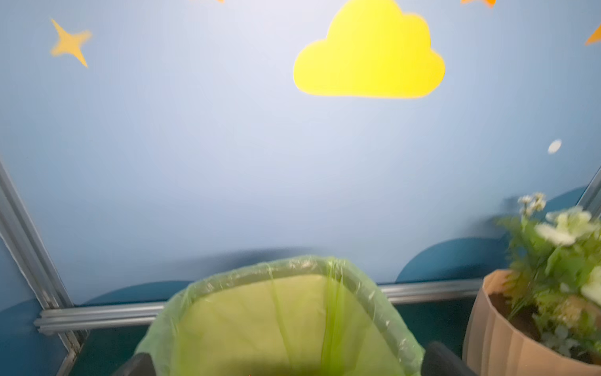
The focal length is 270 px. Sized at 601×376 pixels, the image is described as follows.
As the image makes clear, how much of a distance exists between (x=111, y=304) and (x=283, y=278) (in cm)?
44.4

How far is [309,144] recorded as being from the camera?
17.87 inches

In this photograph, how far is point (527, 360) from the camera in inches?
16.80

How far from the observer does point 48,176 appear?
0.39 meters

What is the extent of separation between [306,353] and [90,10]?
1.699 feet

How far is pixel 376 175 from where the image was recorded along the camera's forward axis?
507mm

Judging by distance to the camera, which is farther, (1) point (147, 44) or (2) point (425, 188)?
(2) point (425, 188)

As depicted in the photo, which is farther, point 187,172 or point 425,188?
point 425,188

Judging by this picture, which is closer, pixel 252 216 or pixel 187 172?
pixel 187 172

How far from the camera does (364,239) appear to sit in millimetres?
578

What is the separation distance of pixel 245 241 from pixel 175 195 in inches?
6.20

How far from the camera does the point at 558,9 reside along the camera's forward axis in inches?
16.80

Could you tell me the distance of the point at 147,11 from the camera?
0.33m

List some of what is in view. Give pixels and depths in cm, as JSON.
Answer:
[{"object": "bin", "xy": [279, 267], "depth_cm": 33.6}, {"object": "green liner", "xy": [238, 324], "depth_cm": 34.0}]

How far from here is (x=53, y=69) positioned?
1.104 ft

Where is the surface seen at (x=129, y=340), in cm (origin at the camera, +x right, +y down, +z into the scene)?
(-36.2, 29.9, 51.8)

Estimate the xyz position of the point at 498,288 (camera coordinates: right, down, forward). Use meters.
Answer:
(0.413, 0.197, 0.572)

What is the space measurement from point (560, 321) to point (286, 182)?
0.52 metres
